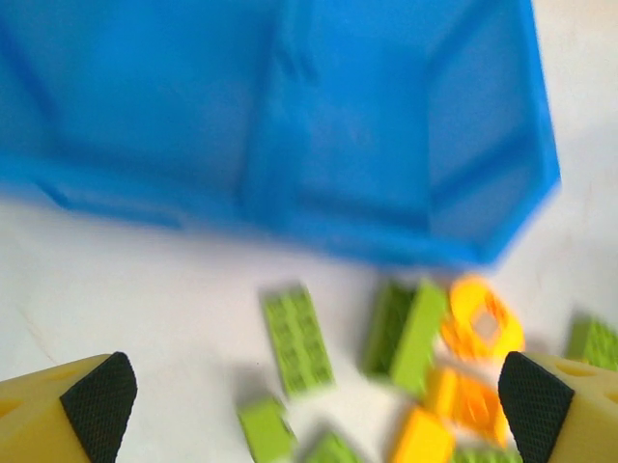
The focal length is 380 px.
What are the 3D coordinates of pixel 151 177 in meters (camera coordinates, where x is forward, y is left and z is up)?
(0.256, 0.107, 0.037)

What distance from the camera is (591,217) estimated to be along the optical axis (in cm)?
36.2

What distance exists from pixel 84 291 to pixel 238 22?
242 millimetres

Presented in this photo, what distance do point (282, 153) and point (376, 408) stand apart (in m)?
0.178

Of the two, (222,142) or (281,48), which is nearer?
(281,48)

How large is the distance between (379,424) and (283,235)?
0.139 metres

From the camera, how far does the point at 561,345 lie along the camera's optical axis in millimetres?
306

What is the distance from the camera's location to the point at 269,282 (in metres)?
0.258

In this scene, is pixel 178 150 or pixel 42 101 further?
pixel 178 150

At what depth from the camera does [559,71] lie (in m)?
0.419

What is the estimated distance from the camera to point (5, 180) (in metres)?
0.183

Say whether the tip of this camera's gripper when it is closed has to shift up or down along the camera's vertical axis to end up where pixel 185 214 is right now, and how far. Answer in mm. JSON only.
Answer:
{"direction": "up", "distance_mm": 44}

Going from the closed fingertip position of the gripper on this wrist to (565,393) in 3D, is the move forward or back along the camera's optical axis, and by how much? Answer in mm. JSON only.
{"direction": "back", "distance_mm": 23}

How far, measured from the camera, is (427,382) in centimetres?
25.7

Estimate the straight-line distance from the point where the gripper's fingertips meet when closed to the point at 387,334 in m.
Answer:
0.158

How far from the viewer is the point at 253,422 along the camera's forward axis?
0.202 metres

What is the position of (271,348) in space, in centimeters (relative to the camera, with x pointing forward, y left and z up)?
(24.5, 2.4, -7.6)

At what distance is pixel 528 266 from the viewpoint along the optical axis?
1.057 ft

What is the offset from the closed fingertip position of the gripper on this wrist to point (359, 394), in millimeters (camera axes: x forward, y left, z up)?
(157, -32, -73)

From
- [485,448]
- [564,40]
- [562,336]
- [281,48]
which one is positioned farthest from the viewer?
[564,40]

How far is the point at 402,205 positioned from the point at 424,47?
165 millimetres

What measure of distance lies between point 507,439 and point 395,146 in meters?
0.235

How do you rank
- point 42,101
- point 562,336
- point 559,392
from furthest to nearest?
point 562,336
point 42,101
point 559,392

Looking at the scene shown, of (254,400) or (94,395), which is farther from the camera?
(254,400)

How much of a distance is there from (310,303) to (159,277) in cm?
9.8

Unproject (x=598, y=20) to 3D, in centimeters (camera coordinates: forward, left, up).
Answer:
(47.1, -36.1, 26.3)

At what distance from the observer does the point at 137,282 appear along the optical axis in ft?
0.772
